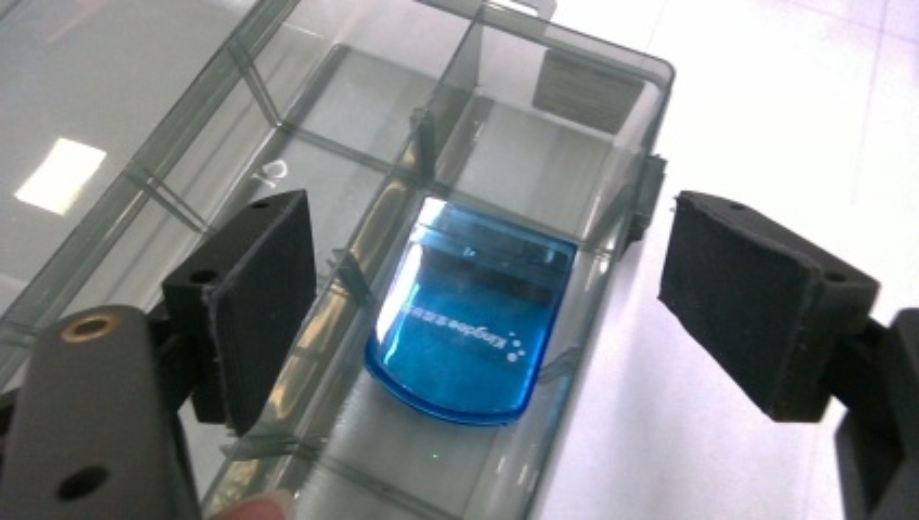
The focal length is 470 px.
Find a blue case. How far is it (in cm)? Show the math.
Location: (458, 341)
Endpoints: (434, 415), (499, 220)
Size in pixels = sqrt((499 - 434)^2 + (415 - 220)^2) = 206 px
True size: about 6.6 cm
Depth = focal length * true size / size in pixels = 470 * 6.6 / 206 = 15.1 cm
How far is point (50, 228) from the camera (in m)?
0.161
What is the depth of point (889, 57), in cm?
20.5
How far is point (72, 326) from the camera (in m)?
0.066
